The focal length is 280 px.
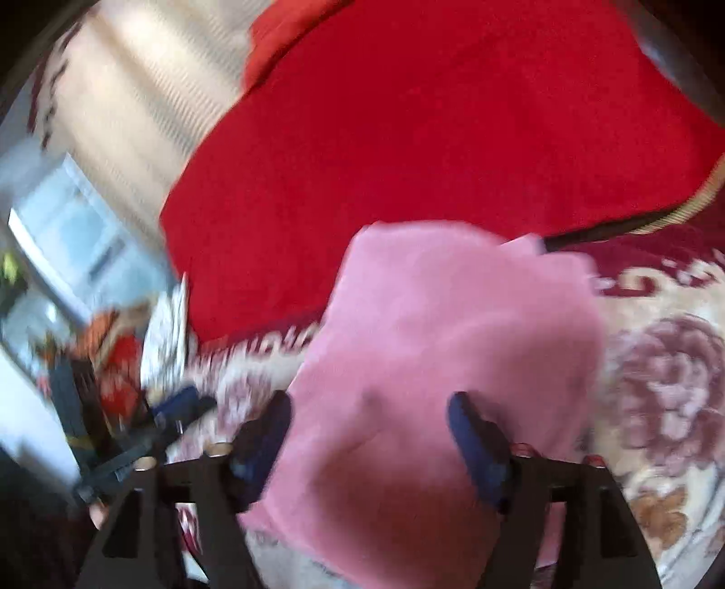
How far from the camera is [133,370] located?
0.729 meters

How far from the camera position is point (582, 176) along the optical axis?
0.216m

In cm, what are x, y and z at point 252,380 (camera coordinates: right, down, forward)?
(-17.4, 9.3, 39.0)

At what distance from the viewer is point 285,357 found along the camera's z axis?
1.243 ft

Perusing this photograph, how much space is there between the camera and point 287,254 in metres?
0.490

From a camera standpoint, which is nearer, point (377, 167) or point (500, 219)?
point (500, 219)

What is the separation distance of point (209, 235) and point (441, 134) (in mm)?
609

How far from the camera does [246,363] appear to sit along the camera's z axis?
17.36 inches

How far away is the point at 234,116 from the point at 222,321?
0.532m

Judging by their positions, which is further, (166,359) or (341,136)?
(166,359)

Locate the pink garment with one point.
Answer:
[444,326]

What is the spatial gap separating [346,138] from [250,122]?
28.1 centimetres

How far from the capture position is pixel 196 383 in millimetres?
555

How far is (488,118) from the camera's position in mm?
256

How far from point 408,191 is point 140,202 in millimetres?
1325

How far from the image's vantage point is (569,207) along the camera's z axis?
0.239 meters

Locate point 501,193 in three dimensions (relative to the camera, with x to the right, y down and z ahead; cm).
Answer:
(16.0, -15.0, 28.0)
